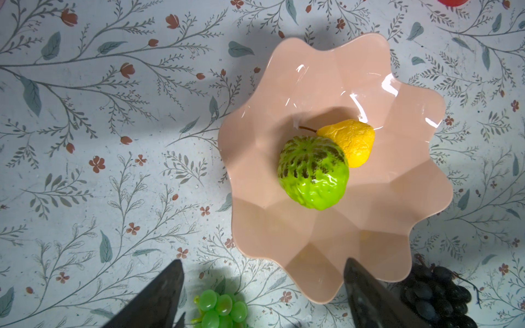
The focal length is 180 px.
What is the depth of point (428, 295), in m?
0.23
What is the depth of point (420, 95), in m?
0.20
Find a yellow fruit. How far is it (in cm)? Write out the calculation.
Position in the image: (350, 133)
Edges: (337, 123), (369, 155)
Size in the image = sqrt((369 - 337)^2 + (155 - 123)^2) = 45 px
Real size: about 4.8 cm
Depth = focal length * real size / size in the image = 180 * 4.8 / 45 = 19.2 cm
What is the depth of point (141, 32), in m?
0.21
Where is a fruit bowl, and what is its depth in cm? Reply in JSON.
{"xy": [318, 88], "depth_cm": 21.1}
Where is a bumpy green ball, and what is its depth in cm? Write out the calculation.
Position in the image: (312, 170)
Edges: (278, 165), (348, 179)
Size in the image = sqrt((348 - 278)^2 + (179 - 165)^2) = 71 px
Real size: about 6.8 cm
Depth = focal length * real size / size in the image = 180 * 6.8 / 71 = 17.2 cm
